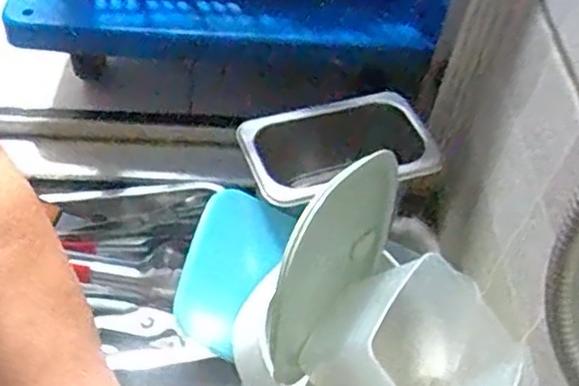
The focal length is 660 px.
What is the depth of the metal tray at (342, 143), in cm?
59.6
